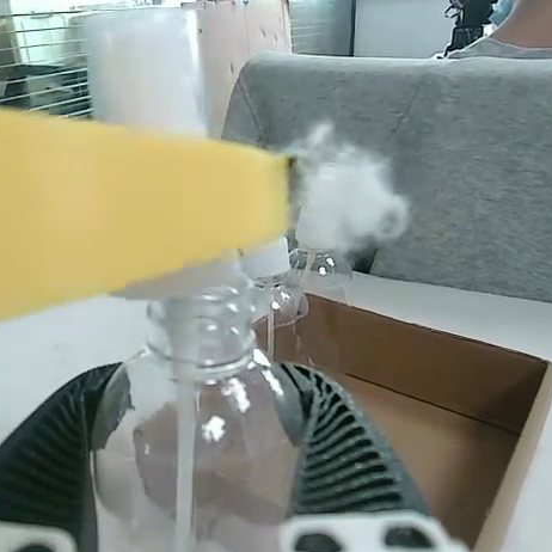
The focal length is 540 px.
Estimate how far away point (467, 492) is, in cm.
26.9
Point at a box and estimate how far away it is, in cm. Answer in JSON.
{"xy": [460, 405], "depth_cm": 31.1}
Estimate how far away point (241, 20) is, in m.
1.35
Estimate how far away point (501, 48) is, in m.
0.48
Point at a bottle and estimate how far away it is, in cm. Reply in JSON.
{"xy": [200, 421], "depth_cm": 9.6}
